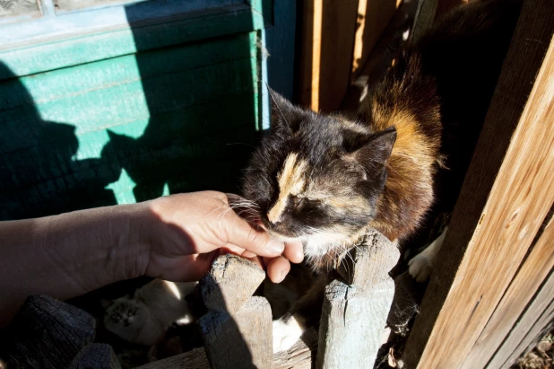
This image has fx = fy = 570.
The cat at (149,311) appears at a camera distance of 77 cm.
